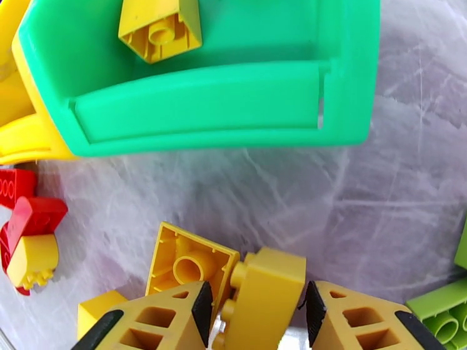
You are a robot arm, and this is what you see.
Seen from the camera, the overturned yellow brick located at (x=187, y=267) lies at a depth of 9.6 centimeters.
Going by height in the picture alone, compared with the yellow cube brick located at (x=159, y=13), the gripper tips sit lower.
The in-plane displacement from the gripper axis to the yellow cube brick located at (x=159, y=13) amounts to 4.4 centimeters left and 9.8 centimeters up.
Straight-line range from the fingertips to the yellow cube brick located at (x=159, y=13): 12.1 centimeters.
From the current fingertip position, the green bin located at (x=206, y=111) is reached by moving 1.8 centimeters left, 6.2 centimeters up and 2.2 centimeters forward.
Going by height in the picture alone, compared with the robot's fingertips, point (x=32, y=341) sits lower.
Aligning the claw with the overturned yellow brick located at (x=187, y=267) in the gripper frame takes 3.0 centimeters left and 0.3 centimeters up.
